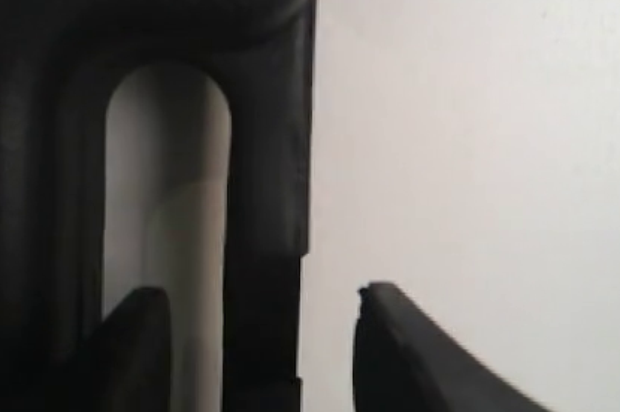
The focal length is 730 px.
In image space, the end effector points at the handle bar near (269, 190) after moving up.
